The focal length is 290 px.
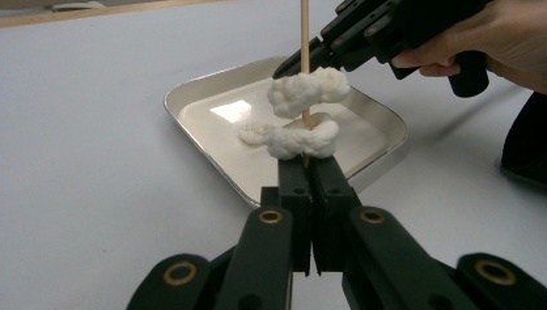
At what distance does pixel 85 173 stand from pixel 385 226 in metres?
0.187

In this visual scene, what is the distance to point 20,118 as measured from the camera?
0.691 ft

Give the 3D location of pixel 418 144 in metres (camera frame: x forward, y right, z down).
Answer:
(0.237, 0.121, -0.009)

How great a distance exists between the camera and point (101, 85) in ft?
0.826

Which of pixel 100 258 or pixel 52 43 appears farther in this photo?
pixel 52 43

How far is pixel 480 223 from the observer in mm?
183

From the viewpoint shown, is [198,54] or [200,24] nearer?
[198,54]

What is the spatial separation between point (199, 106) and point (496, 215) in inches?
9.17

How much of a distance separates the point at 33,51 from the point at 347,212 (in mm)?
350

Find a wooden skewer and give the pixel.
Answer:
(305,38)

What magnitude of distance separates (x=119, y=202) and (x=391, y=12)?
18.7cm

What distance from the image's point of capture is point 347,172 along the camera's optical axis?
0.202 metres

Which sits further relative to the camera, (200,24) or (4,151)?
(200,24)

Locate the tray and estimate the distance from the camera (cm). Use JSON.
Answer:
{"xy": [193, 97], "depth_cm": 24.0}

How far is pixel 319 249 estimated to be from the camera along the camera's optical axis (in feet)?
0.252

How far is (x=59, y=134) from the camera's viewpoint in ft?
0.667

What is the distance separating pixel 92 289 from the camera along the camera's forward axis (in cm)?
13.2

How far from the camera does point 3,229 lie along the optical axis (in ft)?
0.487

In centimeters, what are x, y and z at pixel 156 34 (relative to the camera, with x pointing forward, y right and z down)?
(33.8, -14.0, -14.4)
